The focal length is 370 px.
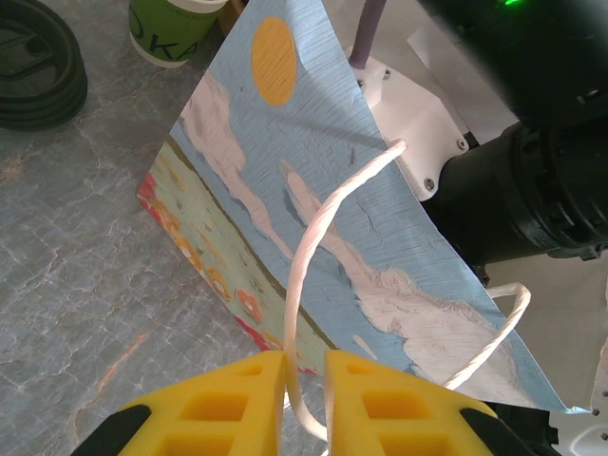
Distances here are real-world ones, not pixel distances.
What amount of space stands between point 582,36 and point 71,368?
1.130 ft

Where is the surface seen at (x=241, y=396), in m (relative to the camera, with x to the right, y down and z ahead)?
(-0.011, 0.031, 0.070)

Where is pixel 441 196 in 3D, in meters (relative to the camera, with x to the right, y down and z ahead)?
(0.067, -0.016, 0.177)

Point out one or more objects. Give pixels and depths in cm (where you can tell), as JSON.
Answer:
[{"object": "grey tabletop", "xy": [85, 285], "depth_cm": 29.8}, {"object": "green cup", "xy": [171, 28], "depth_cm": 32.0}, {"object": "paper bag", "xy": [285, 161]}]

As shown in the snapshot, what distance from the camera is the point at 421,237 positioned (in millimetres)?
137

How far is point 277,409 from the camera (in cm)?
7.9

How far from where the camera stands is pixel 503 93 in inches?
4.76

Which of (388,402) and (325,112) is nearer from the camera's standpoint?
(388,402)

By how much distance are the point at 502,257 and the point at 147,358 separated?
276mm

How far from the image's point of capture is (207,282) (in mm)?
348

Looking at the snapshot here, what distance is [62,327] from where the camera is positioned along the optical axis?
0.284 metres

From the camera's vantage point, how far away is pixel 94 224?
0.312m

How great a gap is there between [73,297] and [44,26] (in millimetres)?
206

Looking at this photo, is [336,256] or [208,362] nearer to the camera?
[336,256]

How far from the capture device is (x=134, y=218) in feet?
1.083

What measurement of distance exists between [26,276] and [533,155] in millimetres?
333

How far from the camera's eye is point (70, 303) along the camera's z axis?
0.953ft

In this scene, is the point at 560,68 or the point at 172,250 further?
the point at 172,250
